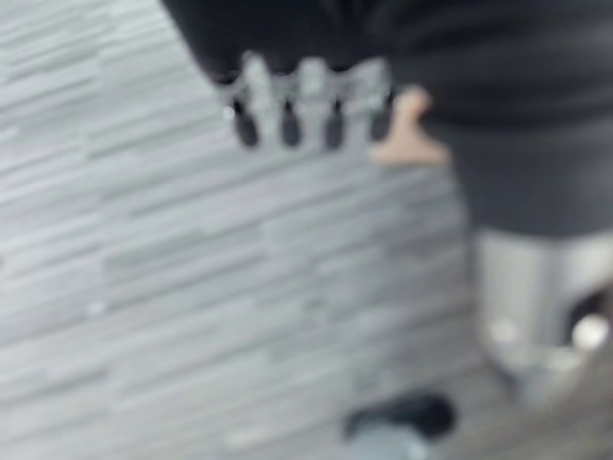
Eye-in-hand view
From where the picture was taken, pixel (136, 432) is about 48.4 cm away.
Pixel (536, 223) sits 11.0 cm from the camera.
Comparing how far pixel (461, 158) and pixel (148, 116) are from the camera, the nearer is pixel (461, 158).
